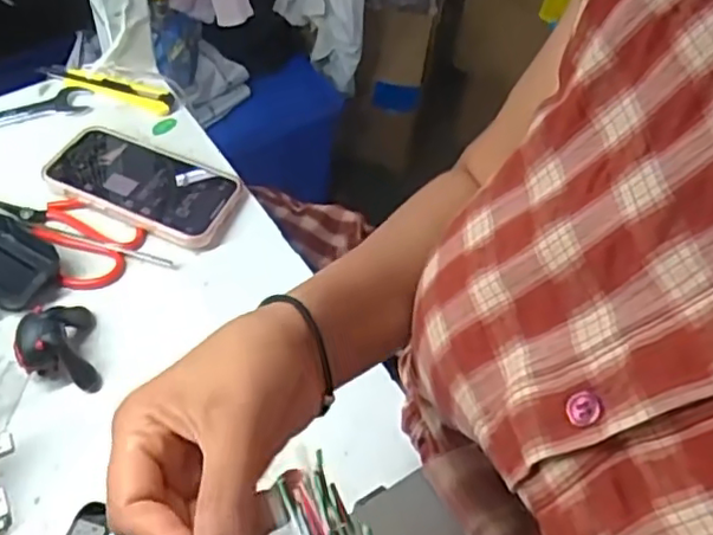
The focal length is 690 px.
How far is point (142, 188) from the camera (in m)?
0.55
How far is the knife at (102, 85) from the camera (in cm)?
64.1
